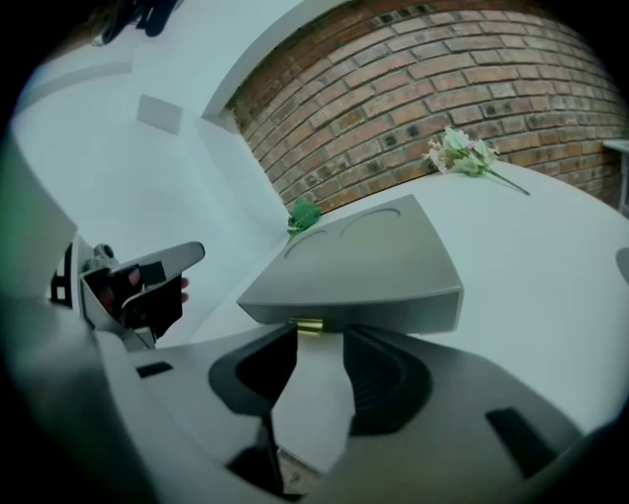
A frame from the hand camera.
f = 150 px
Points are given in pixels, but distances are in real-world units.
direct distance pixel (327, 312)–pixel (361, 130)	21.3 inches
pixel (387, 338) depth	2.7 inches
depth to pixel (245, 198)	21.0 inches
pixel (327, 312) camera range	4.3 inches
